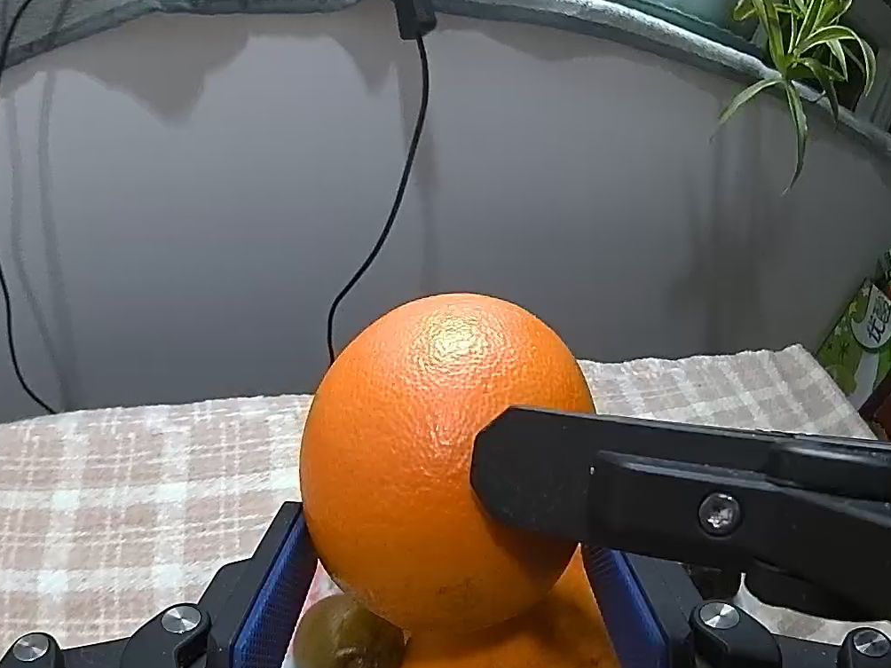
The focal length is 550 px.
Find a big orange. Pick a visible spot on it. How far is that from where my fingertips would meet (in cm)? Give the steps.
Where the fingertips would meet: at (450, 512), depth ~ 13.1 cm
Big orange: at (399, 526), depth ~ 9.5 cm
Forward = object depth - fingertip depth = 9.5 - 13.1 = -3.6 cm
Right of the fingertips ~ -0.9 cm
Down from the fingertips ~ -0.7 cm
Distance = sqrt(forward**2 + right**2 + down**2) = sqrt((-3.6)**2 + (-0.9)**2 + (-0.7)**2) = 3.8 cm
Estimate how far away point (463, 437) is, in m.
0.096
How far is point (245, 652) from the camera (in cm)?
7.1
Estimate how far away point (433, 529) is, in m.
0.094
